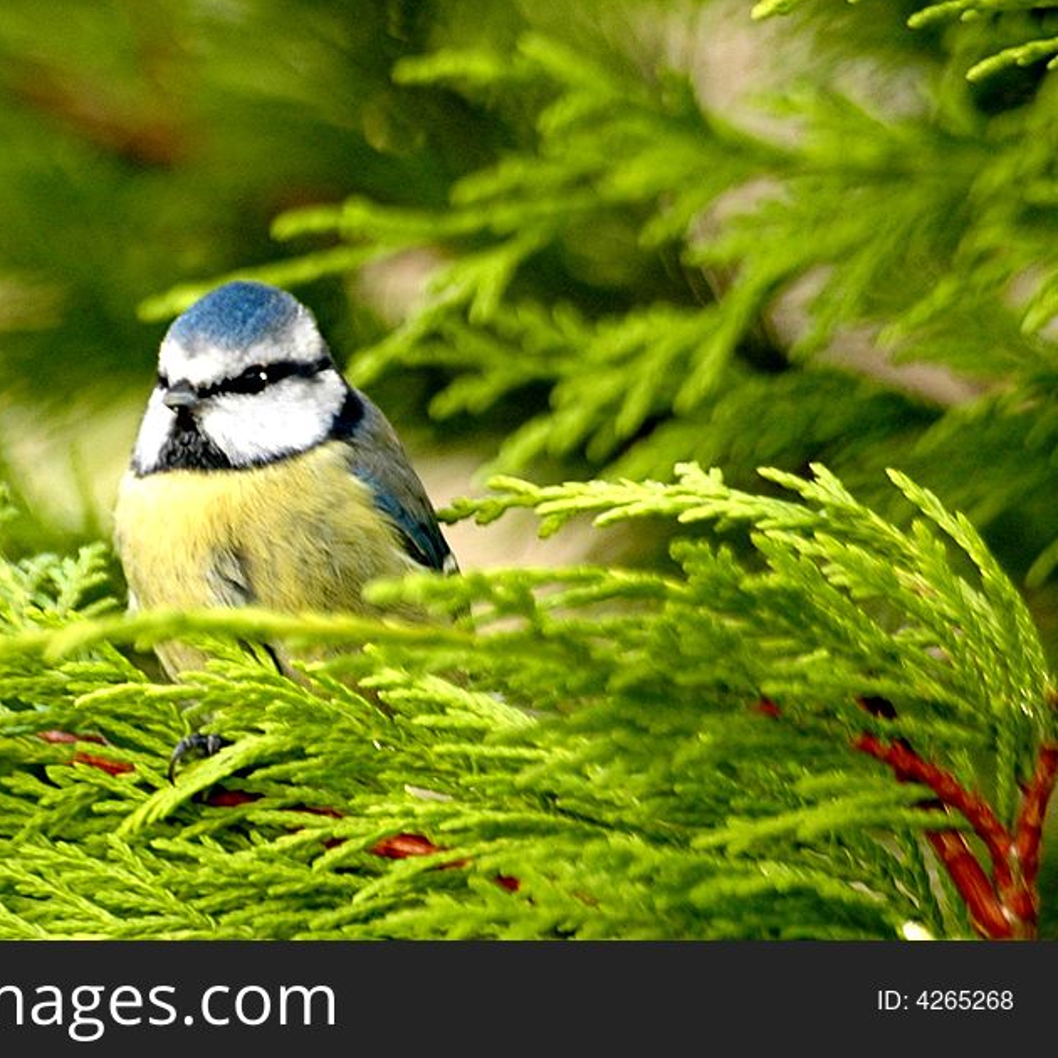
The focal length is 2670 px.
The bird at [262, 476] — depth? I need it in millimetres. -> 478 millimeters
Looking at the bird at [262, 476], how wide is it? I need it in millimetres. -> 52 millimeters
